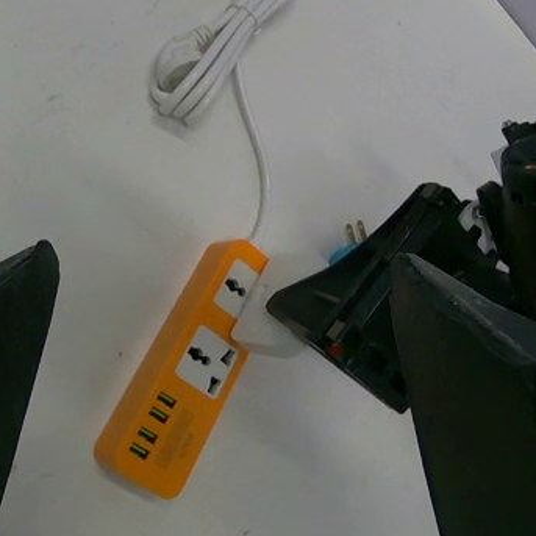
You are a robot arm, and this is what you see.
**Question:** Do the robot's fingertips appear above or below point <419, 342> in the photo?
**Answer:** above

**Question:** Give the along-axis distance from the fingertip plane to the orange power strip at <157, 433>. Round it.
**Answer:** 3 centimetres

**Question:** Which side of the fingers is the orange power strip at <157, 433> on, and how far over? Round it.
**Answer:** left 5 centimetres

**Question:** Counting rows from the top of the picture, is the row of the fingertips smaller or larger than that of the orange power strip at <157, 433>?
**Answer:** smaller

